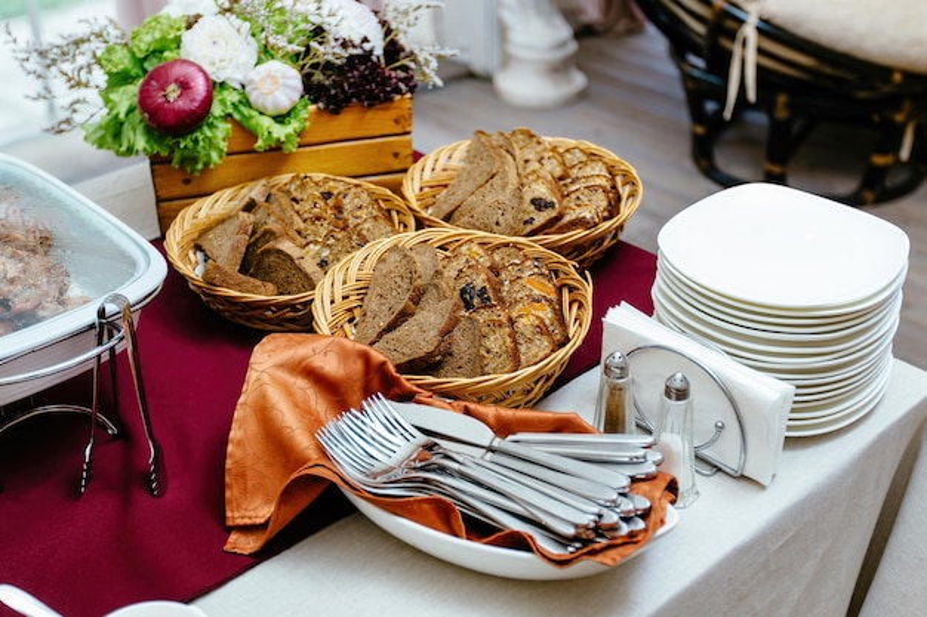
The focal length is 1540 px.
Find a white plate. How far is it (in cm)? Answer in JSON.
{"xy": [487, 554], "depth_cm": 103.1}
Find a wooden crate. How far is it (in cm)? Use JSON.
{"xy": [317, 153], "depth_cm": 153.4}
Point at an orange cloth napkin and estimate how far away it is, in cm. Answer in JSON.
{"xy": [305, 468], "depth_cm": 108.3}
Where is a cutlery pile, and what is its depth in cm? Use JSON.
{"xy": [498, 472], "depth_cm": 106.1}
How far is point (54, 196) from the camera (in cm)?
125.2
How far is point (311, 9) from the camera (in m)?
1.504
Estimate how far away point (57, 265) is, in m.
1.160
